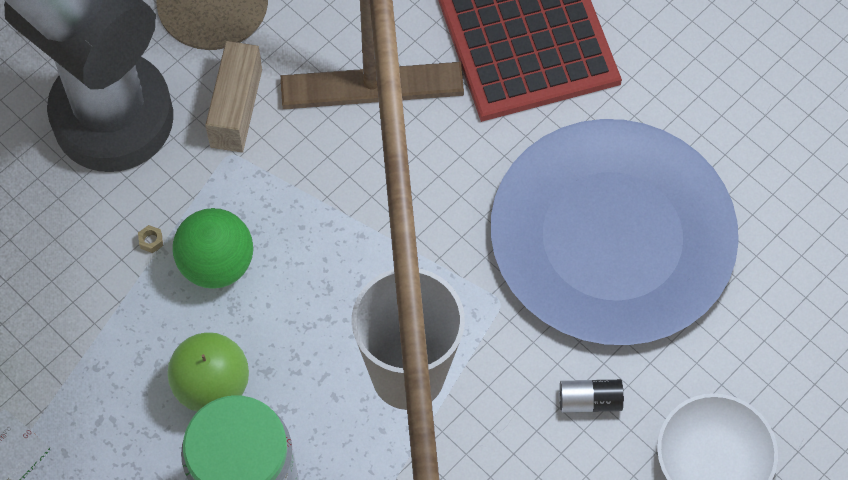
As the crow flies, the ball seen at [212, 248] to the cup seen at [385, 333] is 1.0 feet.
The distance from the camera to the nut seen at [148, 232] exceeds that to the cup seen at [385, 333] by 1.1 feet.
In camera coordinates, the plate seen at [614, 232] has a depth of 5.0 feet.
Out of the point at [629, 129] and the point at [418, 394], the one further from the camera is the point at [629, 129].
Looking through the camera, the ball seen at [212, 248] is about 4.8 feet away.
